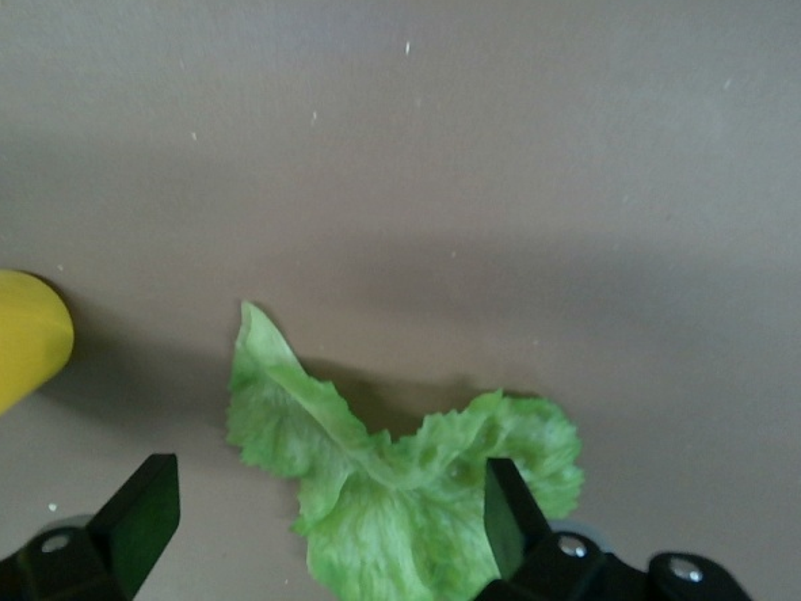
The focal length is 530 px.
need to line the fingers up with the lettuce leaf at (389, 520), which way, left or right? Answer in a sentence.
Compared with the jaws, the lettuce leaf at (389, 520) is off to the right.
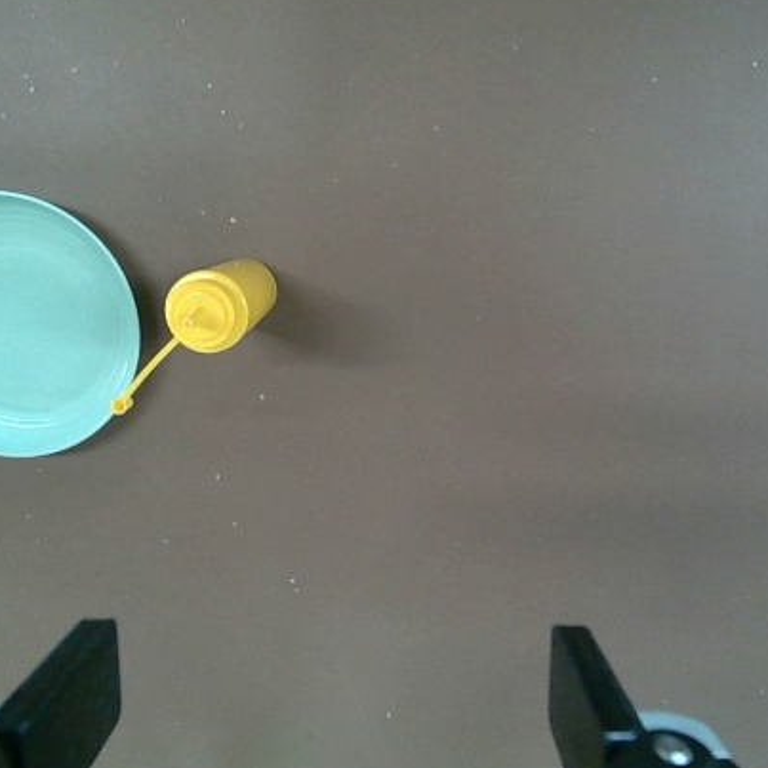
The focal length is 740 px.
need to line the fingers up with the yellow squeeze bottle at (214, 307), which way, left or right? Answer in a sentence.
Compared with the jaws, the yellow squeeze bottle at (214, 307) is off to the left.
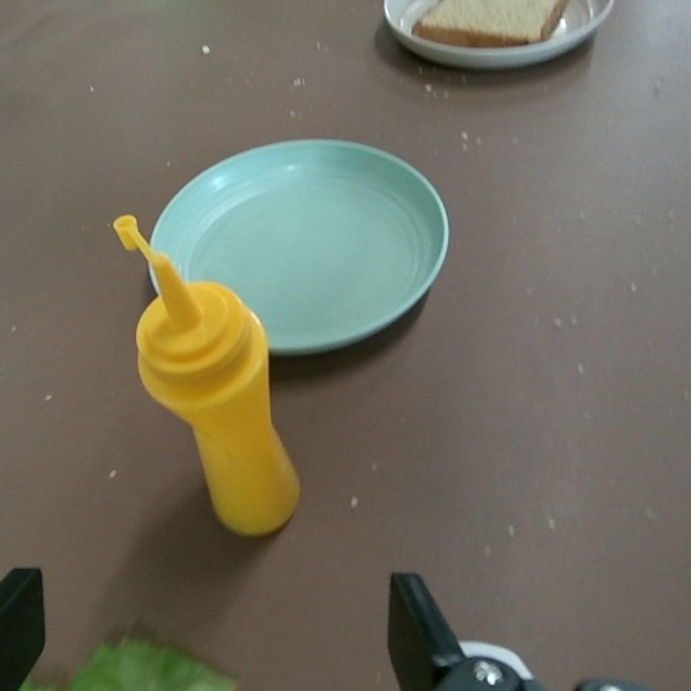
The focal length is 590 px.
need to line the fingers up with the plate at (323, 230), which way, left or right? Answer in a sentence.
Compared with the jaws, the plate at (323, 230) is off to the right.
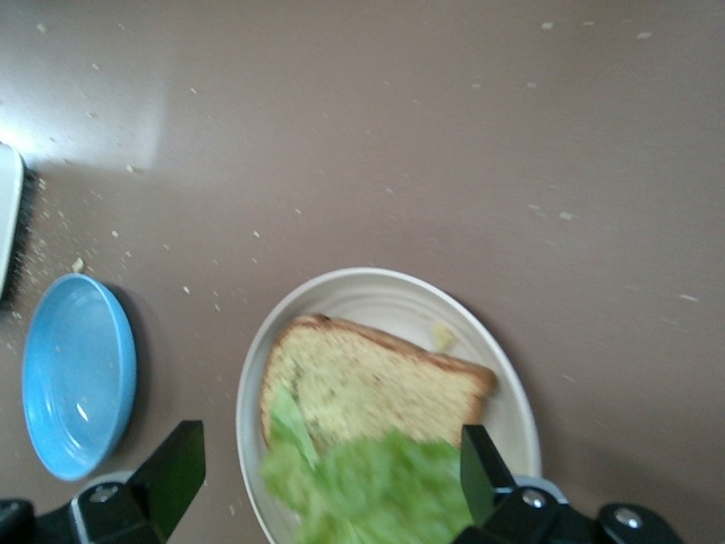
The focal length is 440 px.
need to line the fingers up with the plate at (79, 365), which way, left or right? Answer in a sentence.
Compared with the jaws, the plate at (79, 365) is off to the left.
